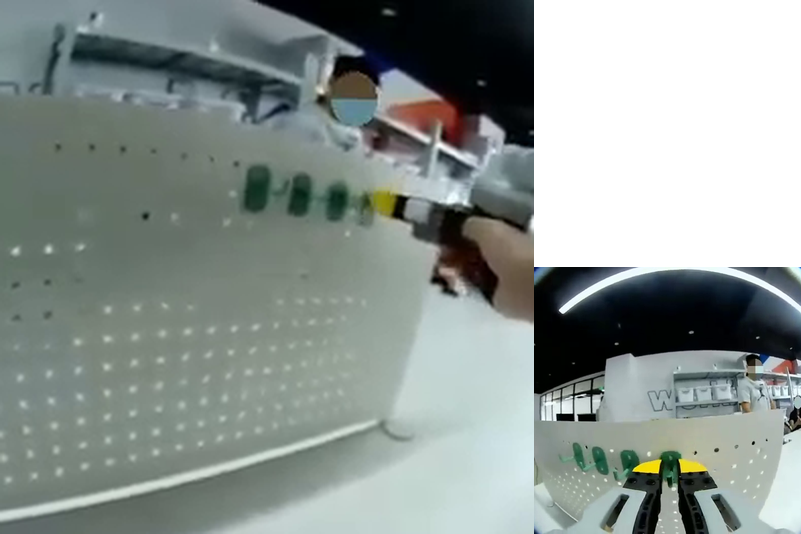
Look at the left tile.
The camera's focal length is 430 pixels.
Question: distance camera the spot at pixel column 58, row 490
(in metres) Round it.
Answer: I'd say 0.34m.

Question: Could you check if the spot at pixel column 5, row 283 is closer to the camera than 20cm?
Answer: No.

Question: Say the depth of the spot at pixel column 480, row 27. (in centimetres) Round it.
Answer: The camera is 277cm from the spot at pixel column 480, row 27.

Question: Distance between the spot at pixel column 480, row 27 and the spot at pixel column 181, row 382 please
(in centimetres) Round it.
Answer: I get 362cm.

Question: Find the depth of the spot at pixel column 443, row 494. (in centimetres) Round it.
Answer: I'd say 46cm.

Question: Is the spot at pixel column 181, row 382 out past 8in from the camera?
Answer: Yes.

